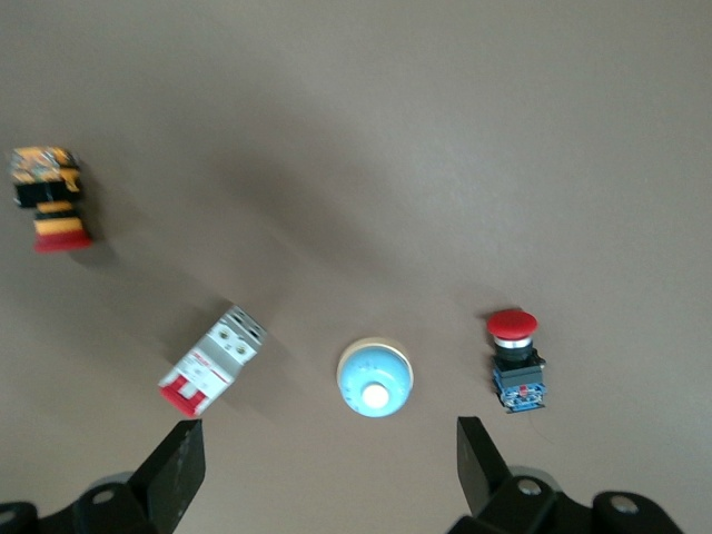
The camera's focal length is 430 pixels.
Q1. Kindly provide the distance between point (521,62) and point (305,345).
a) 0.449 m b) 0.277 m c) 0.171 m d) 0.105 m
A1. b

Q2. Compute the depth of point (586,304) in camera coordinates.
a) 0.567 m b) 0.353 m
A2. b

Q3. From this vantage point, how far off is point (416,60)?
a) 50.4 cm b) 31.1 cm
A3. b

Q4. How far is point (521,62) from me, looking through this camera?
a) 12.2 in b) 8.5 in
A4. a

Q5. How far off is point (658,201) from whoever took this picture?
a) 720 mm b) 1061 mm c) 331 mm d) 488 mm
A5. c

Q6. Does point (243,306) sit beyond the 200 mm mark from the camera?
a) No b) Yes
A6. b

